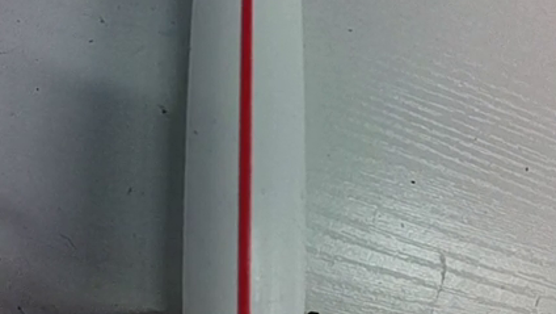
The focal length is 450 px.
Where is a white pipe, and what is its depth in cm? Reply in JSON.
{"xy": [247, 168], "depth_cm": 9.2}
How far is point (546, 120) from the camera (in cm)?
10.9
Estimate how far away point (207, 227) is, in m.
0.09
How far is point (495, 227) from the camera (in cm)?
10.2
